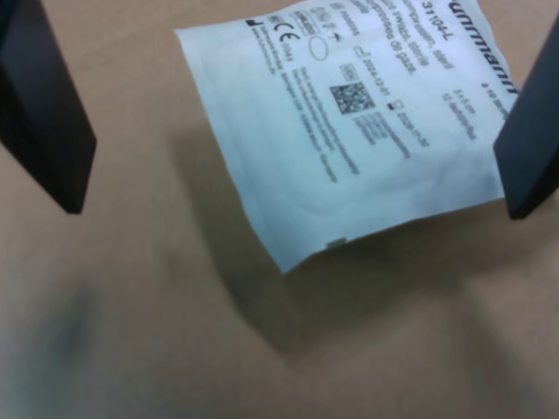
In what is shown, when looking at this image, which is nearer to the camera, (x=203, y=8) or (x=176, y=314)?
(x=176, y=314)

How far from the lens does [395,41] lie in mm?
143

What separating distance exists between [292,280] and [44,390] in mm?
60

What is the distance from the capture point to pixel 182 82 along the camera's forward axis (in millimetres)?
174

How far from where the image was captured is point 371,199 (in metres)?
0.119

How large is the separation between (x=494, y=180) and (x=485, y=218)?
23 mm

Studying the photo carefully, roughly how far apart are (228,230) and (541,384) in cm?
7.8

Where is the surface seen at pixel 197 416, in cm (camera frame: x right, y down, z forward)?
(-1.7, 4.4, 12.4)

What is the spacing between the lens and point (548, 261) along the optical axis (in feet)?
0.457

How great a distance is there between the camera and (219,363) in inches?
5.11

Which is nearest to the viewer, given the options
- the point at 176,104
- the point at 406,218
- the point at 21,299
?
the point at 406,218

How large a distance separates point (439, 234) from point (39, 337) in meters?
0.097

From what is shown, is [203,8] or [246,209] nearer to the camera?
[246,209]

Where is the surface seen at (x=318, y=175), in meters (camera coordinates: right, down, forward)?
(0.008, -0.007, 0.120)

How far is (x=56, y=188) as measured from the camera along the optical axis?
0.346 feet

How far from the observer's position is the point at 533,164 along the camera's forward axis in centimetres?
10.1

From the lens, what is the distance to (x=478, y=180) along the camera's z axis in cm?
12.5

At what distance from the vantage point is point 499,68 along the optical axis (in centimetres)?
14.2

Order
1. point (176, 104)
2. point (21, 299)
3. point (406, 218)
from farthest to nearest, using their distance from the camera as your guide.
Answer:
1. point (176, 104)
2. point (21, 299)
3. point (406, 218)

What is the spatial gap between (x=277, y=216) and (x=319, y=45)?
0.152ft

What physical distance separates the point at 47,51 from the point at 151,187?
60 millimetres

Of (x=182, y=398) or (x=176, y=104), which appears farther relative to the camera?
(x=176, y=104)

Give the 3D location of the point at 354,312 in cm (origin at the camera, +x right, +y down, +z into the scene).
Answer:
(1.7, 2.4, 13.5)
